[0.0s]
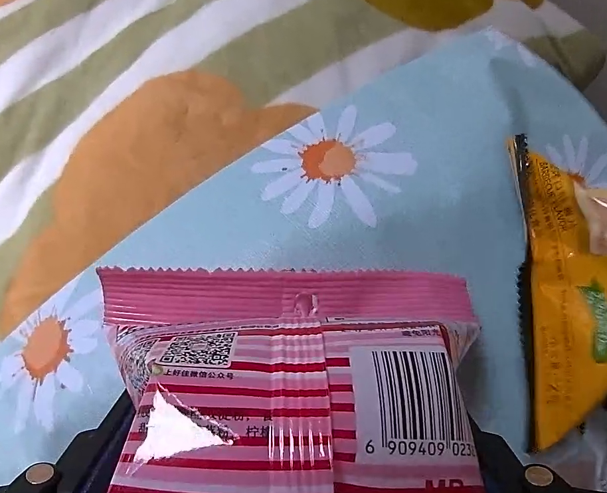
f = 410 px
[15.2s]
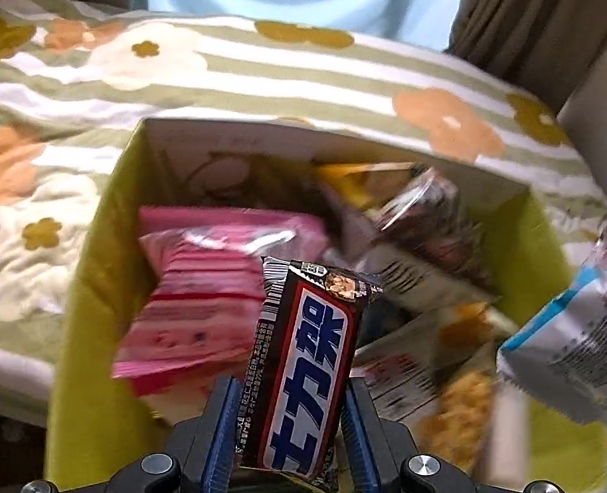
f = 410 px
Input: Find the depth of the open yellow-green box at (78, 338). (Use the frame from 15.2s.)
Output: 0.171 m
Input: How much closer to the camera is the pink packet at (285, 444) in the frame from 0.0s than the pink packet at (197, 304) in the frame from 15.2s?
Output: 0.125 m
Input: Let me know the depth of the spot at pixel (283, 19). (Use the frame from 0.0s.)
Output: 0.317 m
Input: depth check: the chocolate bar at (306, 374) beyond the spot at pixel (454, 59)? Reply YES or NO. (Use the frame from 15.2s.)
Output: NO
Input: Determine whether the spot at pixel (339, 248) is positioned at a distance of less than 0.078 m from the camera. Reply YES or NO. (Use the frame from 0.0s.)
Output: NO
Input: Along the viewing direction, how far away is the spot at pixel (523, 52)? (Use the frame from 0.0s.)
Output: 0.184 m
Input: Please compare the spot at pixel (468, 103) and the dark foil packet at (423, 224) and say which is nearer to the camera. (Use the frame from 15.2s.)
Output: the dark foil packet at (423, 224)
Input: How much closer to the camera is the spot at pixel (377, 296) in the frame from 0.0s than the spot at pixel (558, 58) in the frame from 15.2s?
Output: 1.013 m
